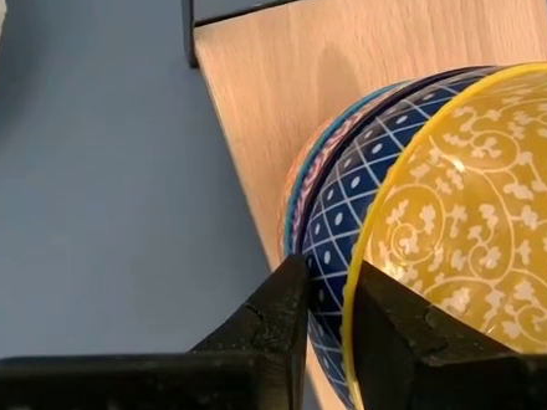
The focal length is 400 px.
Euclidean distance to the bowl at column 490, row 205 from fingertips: 8 cm
